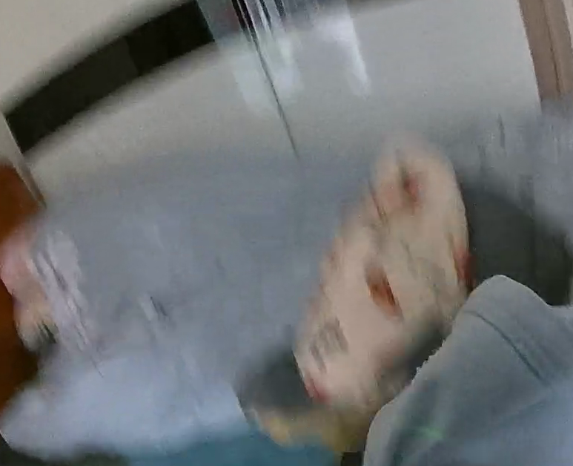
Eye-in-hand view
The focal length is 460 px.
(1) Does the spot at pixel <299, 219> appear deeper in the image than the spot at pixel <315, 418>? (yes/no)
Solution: yes
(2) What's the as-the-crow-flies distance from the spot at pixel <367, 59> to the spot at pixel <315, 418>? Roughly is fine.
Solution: about 1376 mm
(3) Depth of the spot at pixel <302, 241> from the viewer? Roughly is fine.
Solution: about 984 mm
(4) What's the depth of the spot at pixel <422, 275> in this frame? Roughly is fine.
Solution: about 384 mm
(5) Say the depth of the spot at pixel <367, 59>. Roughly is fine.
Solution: about 1573 mm
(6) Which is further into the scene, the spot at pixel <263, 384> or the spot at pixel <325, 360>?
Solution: the spot at pixel <263, 384>
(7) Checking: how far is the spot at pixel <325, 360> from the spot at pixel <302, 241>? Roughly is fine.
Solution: about 573 mm
